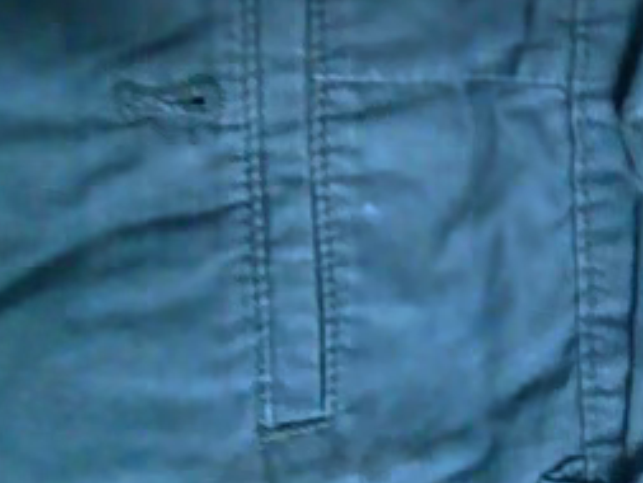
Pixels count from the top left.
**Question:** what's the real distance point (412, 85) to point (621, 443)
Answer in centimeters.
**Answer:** It's about 10.6 centimeters.

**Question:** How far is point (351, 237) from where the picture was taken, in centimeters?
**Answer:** That's 19.3 centimeters.

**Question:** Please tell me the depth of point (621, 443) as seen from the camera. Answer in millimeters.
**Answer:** The depth is 204 millimeters.

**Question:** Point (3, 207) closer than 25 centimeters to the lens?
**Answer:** Yes.

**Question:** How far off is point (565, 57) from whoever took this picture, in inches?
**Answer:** I'd say 7.4 inches.

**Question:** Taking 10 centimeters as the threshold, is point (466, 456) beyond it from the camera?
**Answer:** Yes.

